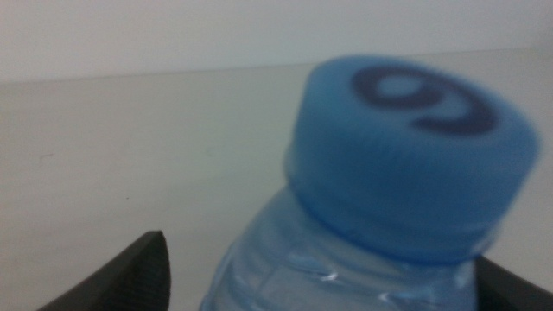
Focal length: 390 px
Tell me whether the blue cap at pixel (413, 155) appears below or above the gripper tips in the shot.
The blue cap at pixel (413, 155) appears above the gripper tips in the shot.
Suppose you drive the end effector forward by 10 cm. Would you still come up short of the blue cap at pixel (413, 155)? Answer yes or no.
Yes.
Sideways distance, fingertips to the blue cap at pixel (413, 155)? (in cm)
The left-right offset of the blue cap at pixel (413, 155) with respect to the end effector is 12.1 cm to the right.
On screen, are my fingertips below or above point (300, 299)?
In the picture, the fingertips are above point (300, 299).
